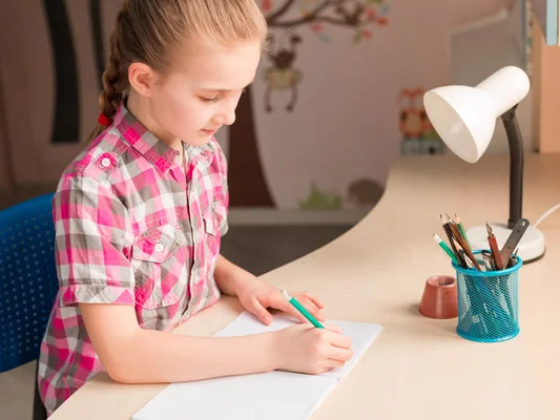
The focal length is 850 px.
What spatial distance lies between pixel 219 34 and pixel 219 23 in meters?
0.01

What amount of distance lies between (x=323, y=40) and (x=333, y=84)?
7.1 inches

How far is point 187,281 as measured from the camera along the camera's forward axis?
51.8 inches

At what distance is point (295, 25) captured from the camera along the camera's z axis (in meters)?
3.37

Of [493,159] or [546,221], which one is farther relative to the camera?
[493,159]

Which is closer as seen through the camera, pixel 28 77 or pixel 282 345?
pixel 282 345

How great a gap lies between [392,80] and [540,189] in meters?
1.62

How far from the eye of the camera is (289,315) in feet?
4.30

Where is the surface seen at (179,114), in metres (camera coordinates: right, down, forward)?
(-0.14, -0.13, 1.17)

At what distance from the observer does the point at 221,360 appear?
3.65ft

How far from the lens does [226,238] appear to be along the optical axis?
3.53 m

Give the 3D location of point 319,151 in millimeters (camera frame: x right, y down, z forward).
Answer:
(165, -241, 3510)

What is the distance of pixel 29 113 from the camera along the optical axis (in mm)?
3782

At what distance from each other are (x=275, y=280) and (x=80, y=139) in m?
2.53

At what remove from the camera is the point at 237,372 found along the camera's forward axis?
3.65 ft

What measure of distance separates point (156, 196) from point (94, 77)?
2.53 metres

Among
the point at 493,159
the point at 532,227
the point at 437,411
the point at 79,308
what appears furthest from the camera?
the point at 493,159

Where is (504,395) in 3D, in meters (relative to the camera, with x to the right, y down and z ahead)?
(0.27, 0.23, 1.04)

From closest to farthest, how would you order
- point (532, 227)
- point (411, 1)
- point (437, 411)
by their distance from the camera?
point (437, 411) → point (532, 227) → point (411, 1)

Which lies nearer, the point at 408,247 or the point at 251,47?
the point at 251,47

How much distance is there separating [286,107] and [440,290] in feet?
7.49

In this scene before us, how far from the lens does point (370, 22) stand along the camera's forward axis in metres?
3.32

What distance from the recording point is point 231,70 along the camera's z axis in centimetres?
114
